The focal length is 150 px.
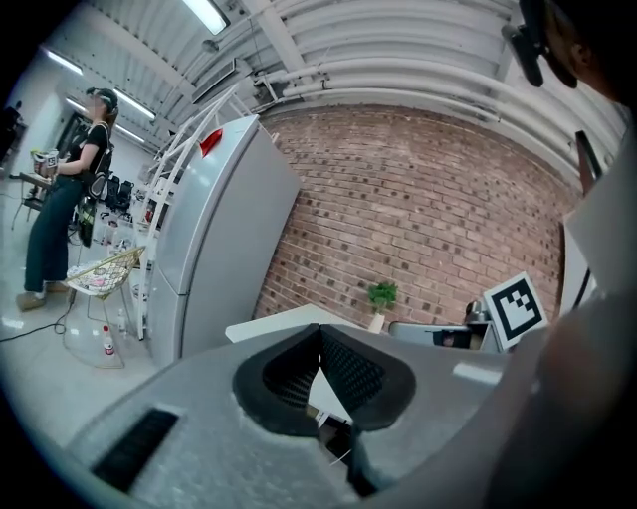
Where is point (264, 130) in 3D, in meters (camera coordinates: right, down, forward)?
(-0.255, -0.577, 0.578)

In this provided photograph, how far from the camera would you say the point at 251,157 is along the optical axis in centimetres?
58.5

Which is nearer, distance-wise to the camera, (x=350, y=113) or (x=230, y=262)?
(x=230, y=262)

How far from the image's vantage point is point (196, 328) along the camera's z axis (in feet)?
1.888

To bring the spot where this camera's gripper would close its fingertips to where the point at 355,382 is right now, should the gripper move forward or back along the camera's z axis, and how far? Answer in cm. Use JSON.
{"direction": "back", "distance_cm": 4.2}

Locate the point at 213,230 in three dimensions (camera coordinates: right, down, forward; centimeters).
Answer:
(-43.7, -9.4, 55.5)

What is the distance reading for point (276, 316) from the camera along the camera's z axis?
573 millimetres

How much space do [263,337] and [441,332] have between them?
0.188 metres

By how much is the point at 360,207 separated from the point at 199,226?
853 millimetres

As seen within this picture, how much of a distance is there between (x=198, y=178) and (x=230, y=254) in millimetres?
398

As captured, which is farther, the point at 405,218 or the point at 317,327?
the point at 405,218

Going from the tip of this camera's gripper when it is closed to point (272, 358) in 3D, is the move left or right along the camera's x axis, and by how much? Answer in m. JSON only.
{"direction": "left", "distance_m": 0.030}

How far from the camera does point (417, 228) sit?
2.544 ft

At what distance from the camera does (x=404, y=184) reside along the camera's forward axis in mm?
835

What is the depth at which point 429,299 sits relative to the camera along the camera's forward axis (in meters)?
0.694

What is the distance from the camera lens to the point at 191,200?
20.95 inches

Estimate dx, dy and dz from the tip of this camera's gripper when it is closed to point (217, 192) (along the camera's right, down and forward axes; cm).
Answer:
(-40.5, -29.2, 40.0)

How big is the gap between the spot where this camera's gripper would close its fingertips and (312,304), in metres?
0.839

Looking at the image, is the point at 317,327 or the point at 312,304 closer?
the point at 317,327

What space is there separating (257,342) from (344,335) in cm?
5.3

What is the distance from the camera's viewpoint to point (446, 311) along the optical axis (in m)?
0.649

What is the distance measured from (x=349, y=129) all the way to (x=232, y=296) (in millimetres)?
1494

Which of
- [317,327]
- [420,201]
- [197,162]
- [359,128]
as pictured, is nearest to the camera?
[317,327]

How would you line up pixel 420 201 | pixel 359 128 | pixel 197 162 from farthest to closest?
1. pixel 359 128
2. pixel 420 201
3. pixel 197 162

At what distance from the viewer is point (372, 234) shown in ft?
2.813

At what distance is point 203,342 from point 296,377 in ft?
2.975

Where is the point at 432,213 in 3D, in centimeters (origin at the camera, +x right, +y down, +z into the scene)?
(67.4, -23.3, 75.6)
